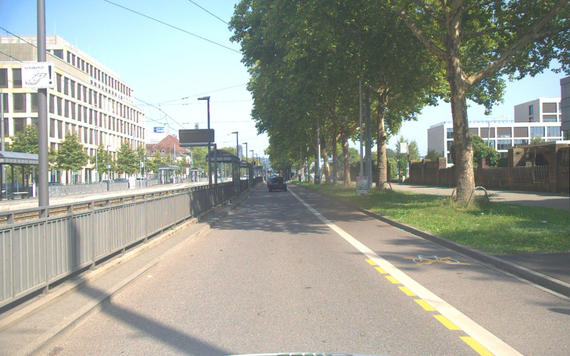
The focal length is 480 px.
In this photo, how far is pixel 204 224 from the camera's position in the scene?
1518cm

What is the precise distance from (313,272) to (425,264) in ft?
6.91

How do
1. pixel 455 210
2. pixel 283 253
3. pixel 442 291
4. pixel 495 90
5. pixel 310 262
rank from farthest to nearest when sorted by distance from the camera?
pixel 495 90 → pixel 455 210 → pixel 283 253 → pixel 310 262 → pixel 442 291

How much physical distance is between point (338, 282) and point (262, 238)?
5.22m

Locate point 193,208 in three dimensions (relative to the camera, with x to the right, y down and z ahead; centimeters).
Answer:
(-306, 102, 1529)

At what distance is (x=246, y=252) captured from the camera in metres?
9.84

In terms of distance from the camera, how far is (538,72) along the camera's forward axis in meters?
23.3

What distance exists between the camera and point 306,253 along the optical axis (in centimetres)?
972

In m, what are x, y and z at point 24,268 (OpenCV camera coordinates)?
(-2.70, 0.91, 4.89)

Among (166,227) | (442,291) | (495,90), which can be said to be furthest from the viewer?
(495,90)

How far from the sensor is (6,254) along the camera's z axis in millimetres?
4565

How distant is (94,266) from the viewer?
676 cm

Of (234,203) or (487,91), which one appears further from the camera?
(487,91)

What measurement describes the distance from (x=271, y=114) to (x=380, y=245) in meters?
33.9

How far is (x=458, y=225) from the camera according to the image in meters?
12.5

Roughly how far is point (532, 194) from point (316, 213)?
12.9 m

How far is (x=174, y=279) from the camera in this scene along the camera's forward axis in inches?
283

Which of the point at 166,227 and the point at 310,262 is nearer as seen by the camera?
the point at 310,262

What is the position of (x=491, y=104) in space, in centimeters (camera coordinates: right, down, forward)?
(1311, -434, 3111)

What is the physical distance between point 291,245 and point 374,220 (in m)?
6.19

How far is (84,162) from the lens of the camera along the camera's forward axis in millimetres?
69766

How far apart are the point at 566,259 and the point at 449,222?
4891 mm

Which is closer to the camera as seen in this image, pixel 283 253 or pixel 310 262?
pixel 310 262
